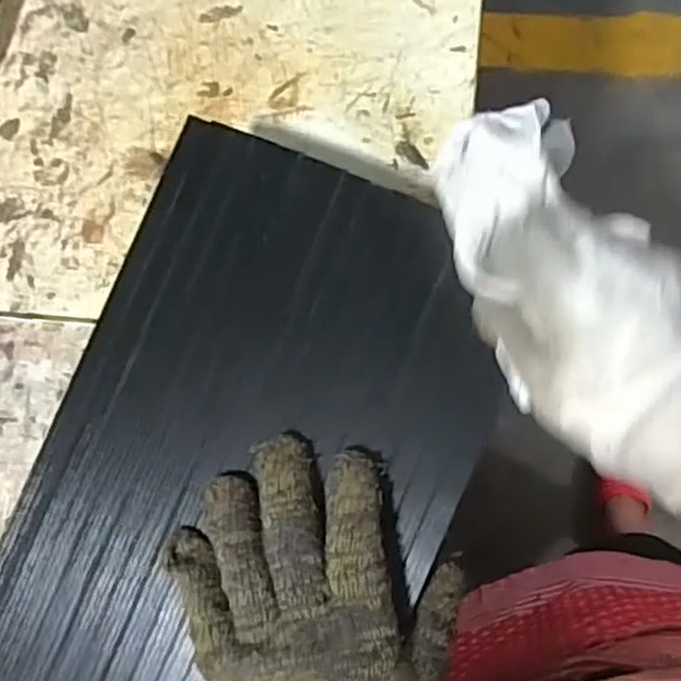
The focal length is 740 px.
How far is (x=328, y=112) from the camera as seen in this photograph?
0.45m

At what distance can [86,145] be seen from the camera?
0.48 m

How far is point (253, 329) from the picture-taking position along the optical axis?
0.36 meters

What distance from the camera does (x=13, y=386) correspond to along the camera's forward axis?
0.44m

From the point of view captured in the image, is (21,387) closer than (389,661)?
No

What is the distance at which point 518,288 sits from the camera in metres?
0.28

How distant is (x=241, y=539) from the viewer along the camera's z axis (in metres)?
0.32

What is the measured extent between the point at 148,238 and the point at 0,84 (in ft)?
0.63

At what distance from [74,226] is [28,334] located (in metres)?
0.07

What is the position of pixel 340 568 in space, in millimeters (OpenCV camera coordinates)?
(1, 98, 303)

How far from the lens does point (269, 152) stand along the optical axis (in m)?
0.38

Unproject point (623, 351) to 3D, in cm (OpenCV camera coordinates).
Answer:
(10.7, 0.5, 26.7)

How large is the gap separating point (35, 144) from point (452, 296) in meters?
0.29

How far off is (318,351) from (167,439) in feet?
0.28

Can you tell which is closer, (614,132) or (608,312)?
(608,312)

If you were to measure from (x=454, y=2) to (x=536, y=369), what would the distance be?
0.862 ft

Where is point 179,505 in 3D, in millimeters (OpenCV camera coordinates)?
(-75, 80, 353)

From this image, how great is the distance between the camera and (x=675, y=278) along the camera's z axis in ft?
0.92

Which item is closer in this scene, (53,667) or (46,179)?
(53,667)

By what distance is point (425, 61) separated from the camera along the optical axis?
446 mm

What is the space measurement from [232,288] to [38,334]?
0.14 metres

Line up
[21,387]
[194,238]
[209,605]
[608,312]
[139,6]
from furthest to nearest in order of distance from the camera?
[139,6] → [21,387] → [194,238] → [209,605] → [608,312]

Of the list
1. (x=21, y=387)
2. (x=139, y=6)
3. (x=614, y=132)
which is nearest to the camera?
(x=21, y=387)
